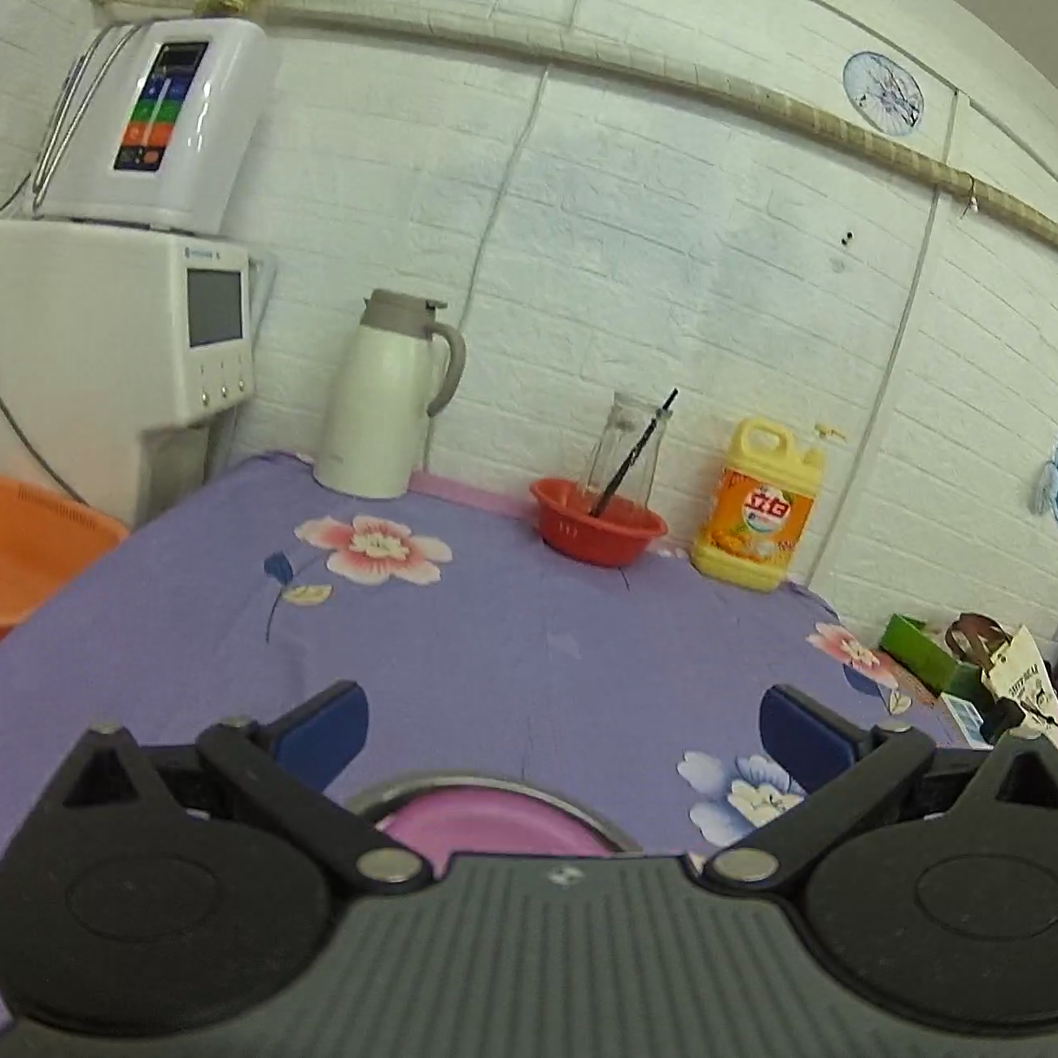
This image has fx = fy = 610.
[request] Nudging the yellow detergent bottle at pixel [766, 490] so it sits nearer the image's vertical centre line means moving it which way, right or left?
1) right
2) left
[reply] 2
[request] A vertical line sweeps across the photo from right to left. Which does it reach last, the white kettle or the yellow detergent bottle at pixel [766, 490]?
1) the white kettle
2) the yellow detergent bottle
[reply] 1
